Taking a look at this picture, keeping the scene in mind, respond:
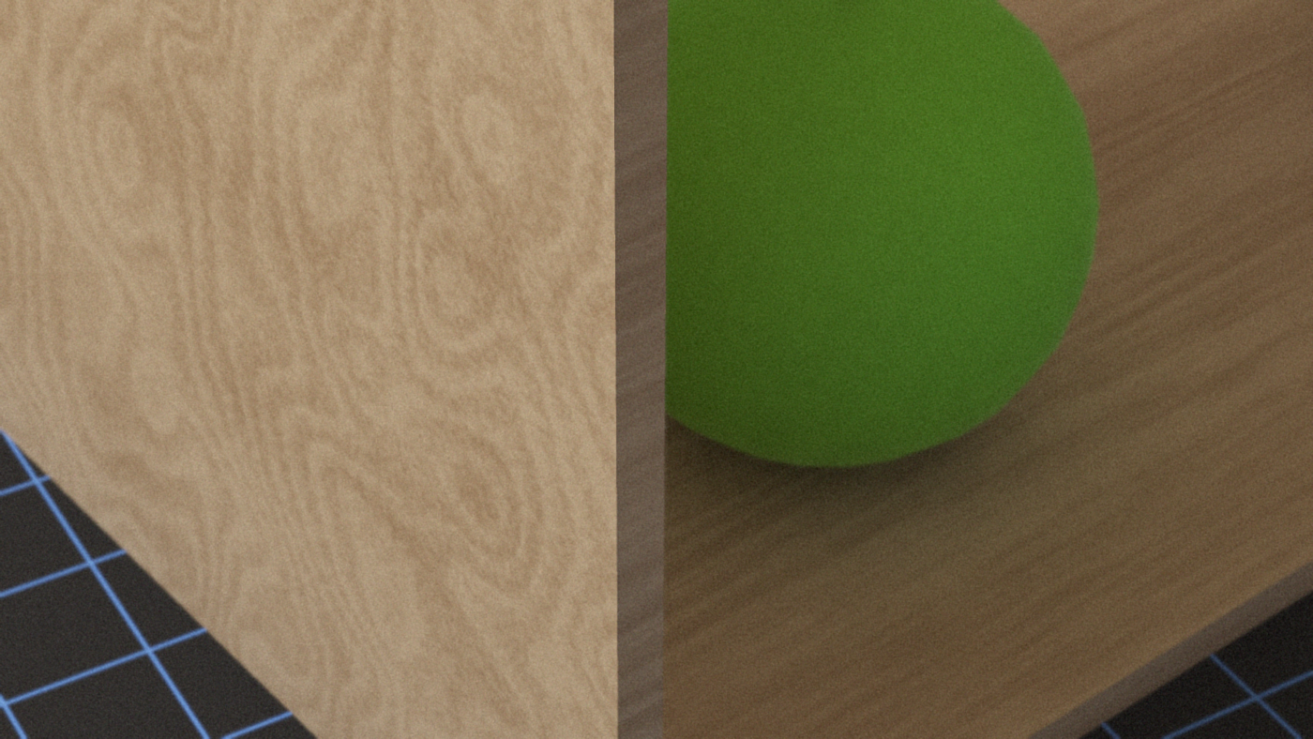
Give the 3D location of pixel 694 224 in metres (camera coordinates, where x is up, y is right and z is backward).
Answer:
(0.020, 0.005, -0.413)

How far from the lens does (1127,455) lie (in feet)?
1.497

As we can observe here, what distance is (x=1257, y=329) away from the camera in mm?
481

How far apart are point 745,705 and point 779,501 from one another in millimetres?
43

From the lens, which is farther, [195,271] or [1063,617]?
[1063,617]

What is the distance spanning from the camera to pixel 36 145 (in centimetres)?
41.4

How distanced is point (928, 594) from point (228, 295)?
0.112 metres

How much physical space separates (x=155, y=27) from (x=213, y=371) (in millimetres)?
50

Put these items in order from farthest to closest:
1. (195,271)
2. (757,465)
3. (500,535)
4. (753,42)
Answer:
(757,465)
(753,42)
(195,271)
(500,535)

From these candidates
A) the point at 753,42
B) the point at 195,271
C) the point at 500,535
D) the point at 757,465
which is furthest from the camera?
the point at 757,465

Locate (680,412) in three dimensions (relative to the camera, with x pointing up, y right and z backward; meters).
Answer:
(-0.006, 0.003, -0.434)

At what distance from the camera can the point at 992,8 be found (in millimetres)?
431

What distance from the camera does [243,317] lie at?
0.382 metres

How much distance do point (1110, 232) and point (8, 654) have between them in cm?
19.1

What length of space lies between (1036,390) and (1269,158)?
0.079 m

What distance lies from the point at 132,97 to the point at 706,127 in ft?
0.258

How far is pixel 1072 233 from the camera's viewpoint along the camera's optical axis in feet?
1.396

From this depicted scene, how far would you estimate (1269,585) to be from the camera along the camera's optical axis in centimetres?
43.3

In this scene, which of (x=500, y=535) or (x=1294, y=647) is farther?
(x=1294, y=647)

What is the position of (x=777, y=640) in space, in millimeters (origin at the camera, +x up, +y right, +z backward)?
(-38, 17, -424)

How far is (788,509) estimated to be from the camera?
44.6 cm

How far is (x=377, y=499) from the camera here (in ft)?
1.221
